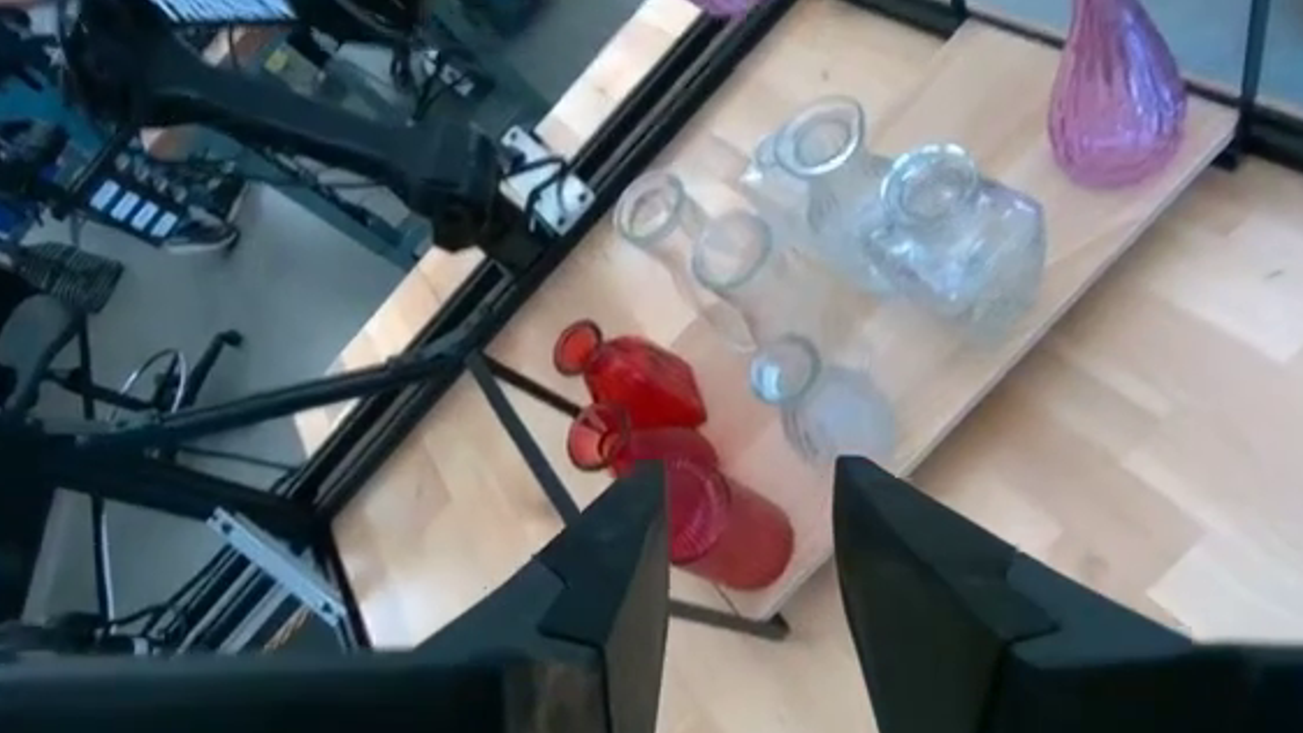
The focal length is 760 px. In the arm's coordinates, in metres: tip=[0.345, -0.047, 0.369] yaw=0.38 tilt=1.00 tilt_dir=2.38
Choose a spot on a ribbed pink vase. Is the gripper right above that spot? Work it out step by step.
Ribbed pink vase: at (1118, 110)
Where the gripper would land: (1085, 711)
Gap right in the picture ≈ 0.097 m
Gap up in the picture ≈ 0.280 m
Picture right, in the arm's axes = (cos(yaw), sin(yaw)) = (cos(0.38), sin(0.38)) = (0.929, 0.371)
Picture up, in the arm's axes = (-sin(yaw), cos(yaw)) = (-0.371, 0.929)
Move = gap right × picture right + gap up × picture up = 0.097 × (0.929, 0.371) + 0.280 × (-0.371, 0.929) = (-0.014, 0.296) m
Target = tip + move = (0.345, -0.047) + (-0.014, 0.296) = (0.331, 0.249) m
Distance to move = √((-0.014)² + 0.296²) = 0.296 m
Lined up (within 0.02 m)? 0.296 ≥ 0.02, so no
